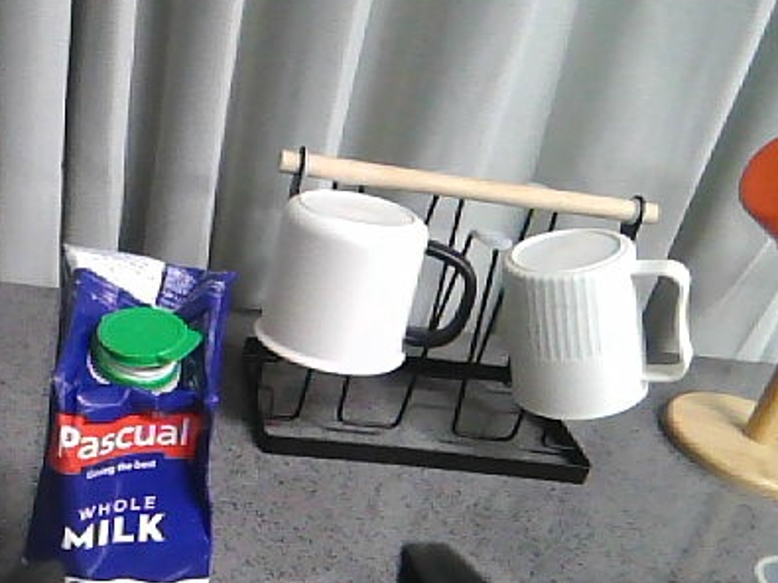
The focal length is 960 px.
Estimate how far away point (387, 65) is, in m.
0.761
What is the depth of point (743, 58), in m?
0.753
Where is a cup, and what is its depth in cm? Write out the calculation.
Position in the image: (570, 323)
Opposite edges: (595, 229), (595, 416)
Apparent size = 416 - 229 = 187 px
Actual size ≈ 11.6 cm
Distance from the camera = focal length · actual size / apparent size = 960 · 11.6 / 187 = 59.6 cm
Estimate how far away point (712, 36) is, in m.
0.747
